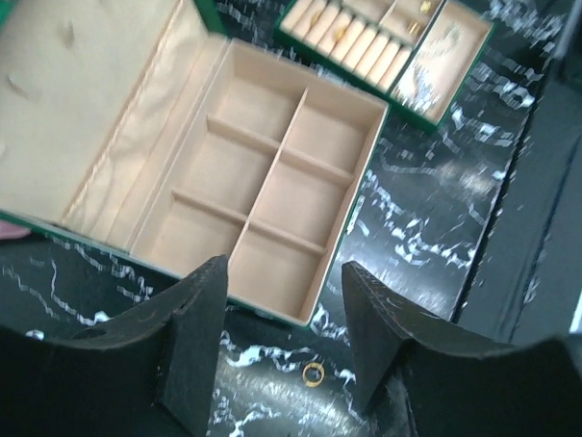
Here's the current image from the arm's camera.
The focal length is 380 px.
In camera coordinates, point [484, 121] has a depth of forty-four centimetres.
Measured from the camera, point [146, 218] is thirty-two centimetres away.
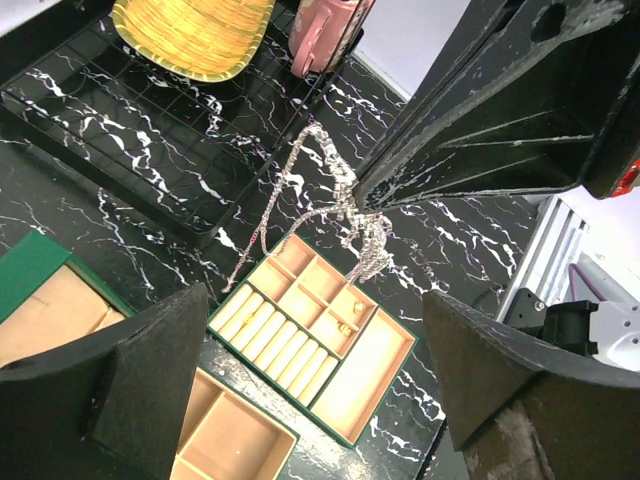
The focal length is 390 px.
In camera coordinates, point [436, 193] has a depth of fifteen centimetres.
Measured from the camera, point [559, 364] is seven centimetres away.
